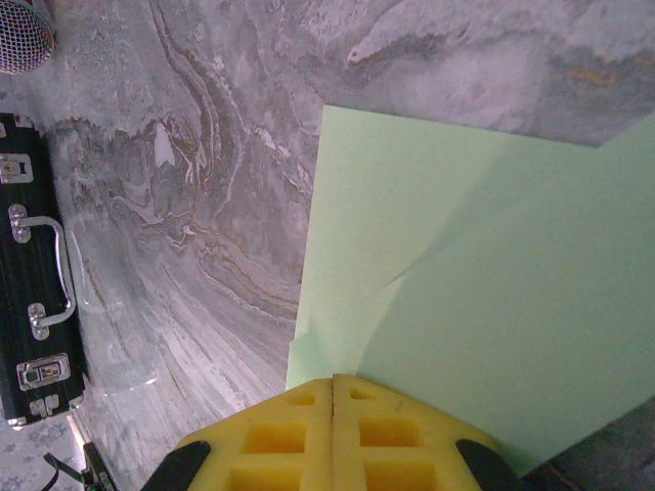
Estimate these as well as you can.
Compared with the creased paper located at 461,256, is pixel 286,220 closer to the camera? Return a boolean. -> False
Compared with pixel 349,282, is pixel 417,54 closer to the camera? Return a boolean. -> True
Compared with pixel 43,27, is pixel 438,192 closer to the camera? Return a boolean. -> True
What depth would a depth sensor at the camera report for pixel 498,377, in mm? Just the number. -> 65
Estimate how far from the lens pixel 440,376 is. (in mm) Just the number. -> 73
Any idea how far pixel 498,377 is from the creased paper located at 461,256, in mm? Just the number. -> 21
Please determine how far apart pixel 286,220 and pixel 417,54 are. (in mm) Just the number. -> 52
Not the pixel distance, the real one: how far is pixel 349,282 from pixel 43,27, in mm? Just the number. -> 322
